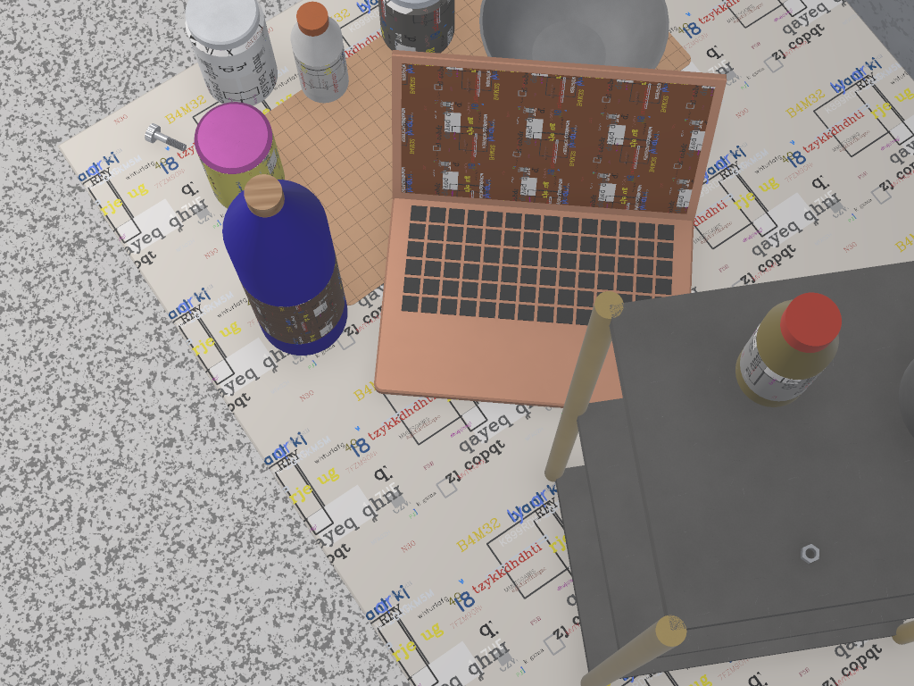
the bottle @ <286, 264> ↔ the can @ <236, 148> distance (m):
0.22
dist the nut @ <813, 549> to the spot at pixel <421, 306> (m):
0.64
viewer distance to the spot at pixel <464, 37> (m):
1.52
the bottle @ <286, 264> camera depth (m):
1.19
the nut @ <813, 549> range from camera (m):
0.84
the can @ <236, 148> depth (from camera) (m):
1.36
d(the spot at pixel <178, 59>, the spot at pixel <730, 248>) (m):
1.11
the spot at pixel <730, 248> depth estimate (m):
1.45
